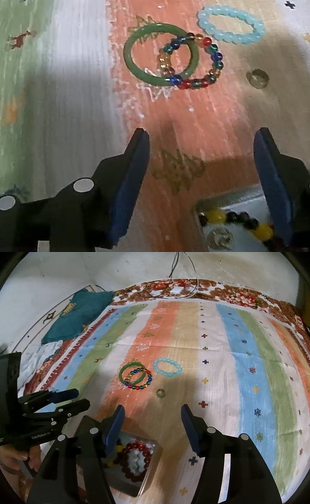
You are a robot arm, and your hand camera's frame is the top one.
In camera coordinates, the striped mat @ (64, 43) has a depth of 25.5 cm.
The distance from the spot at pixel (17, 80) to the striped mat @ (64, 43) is 6.2 cm.
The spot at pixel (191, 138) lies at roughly 22.4 cm from the camera.
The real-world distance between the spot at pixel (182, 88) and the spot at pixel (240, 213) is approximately 12.0 cm.
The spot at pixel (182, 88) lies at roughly 24.3 cm from the camera.
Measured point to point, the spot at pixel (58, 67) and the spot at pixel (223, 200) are 18.6 cm apart.
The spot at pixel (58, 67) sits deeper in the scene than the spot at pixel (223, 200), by 9.0 cm.
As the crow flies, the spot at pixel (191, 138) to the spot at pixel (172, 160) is 2.5 cm.
